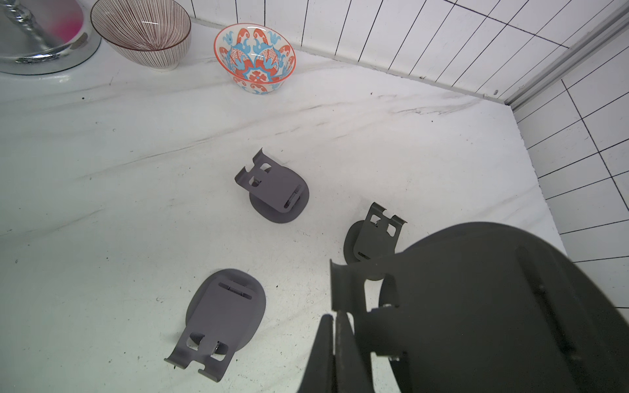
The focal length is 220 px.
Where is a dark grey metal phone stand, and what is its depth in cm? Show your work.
Pixel: (276, 187)
Edges: (251, 170), (300, 212)
Apparent span = √((300 − 251)² + (212 − 170)²) = 65 px
Real span ≈ 8.9 cm
Depth = focal length × real span ÷ apparent span = 220 × 8.9 ÷ 65 = 30.1 cm
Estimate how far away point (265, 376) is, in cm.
24.9
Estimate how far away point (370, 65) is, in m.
0.493
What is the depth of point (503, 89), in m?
0.562
